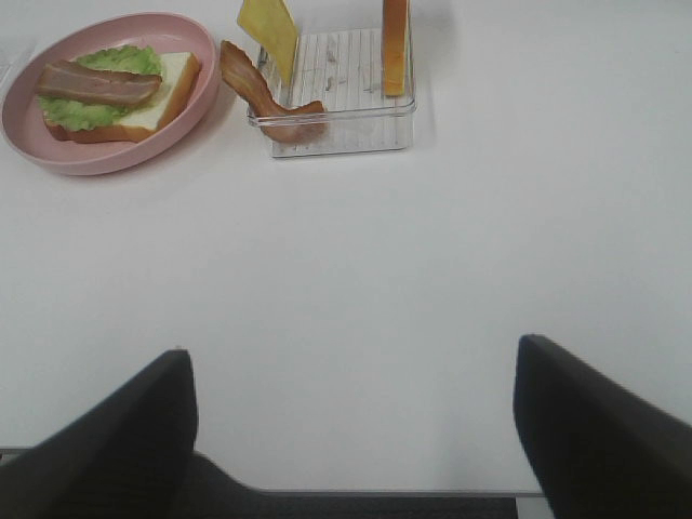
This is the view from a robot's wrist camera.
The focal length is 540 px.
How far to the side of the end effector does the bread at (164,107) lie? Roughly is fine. Left by 6 inches.
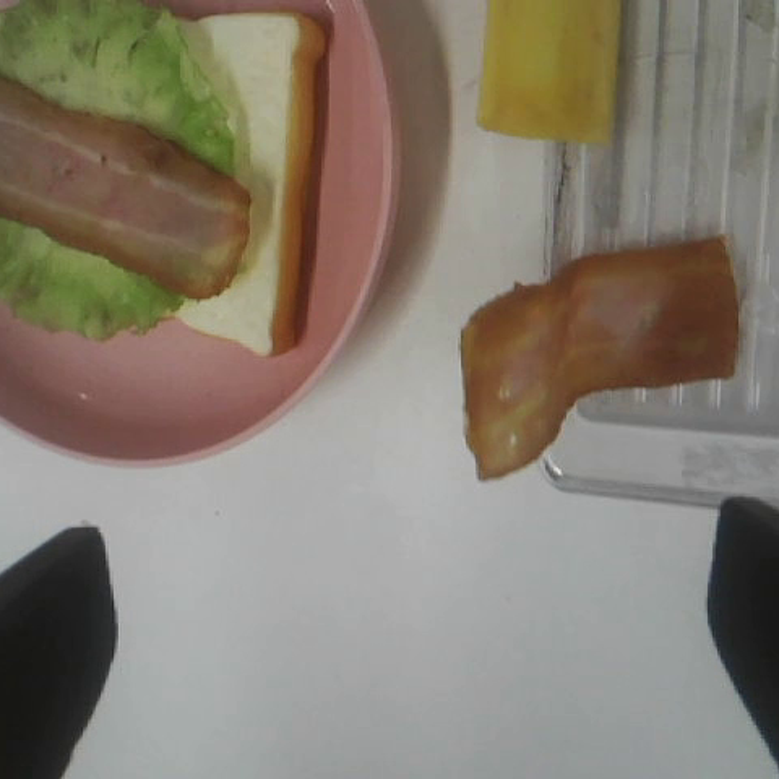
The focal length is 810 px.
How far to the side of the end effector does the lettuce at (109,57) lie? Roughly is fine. Left by 4 inches.
